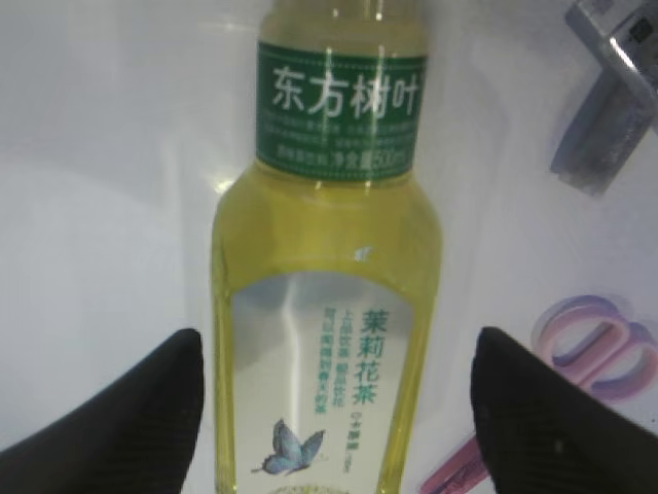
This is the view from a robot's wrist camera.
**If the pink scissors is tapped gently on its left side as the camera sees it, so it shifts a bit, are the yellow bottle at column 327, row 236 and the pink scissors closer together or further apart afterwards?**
further apart

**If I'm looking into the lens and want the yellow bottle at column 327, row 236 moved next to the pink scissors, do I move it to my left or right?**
left

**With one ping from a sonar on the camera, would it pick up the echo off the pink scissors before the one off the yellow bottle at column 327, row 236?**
no

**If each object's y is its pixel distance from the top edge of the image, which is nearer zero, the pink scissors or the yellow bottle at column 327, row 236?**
the yellow bottle

